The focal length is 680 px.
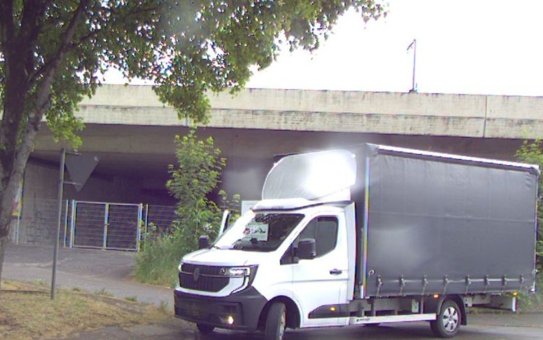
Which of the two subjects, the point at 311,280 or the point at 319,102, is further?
the point at 319,102

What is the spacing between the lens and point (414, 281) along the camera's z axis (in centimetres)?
1274

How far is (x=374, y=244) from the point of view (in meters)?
12.0

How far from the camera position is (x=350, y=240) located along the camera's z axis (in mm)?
11868

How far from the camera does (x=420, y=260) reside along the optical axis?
12.8 m

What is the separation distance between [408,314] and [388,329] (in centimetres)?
78

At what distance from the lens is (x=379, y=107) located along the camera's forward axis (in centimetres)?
3122

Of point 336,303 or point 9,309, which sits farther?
point 336,303

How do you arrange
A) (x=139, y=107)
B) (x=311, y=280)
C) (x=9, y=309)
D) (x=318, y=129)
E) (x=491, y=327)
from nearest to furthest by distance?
1. (x=9, y=309)
2. (x=311, y=280)
3. (x=491, y=327)
4. (x=139, y=107)
5. (x=318, y=129)

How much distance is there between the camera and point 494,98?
3167cm

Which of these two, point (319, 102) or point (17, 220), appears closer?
point (319, 102)

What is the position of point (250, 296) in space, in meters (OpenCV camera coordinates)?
(-0.32, 1.86, 10.51)

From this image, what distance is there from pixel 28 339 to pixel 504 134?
90.4 feet

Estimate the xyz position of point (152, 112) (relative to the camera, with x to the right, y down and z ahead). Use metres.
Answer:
(-5.33, -2.53, 30.54)

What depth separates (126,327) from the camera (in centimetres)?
1073

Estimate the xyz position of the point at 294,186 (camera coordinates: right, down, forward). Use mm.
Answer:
(361, 278, 12061)

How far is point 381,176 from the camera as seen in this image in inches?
483

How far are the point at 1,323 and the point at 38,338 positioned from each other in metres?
1.04

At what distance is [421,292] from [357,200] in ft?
10.1

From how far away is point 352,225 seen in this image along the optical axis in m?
11.9

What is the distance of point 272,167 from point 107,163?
93.0 ft

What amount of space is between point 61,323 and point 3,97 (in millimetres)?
3588

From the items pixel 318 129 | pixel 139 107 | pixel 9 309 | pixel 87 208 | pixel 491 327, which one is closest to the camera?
pixel 9 309
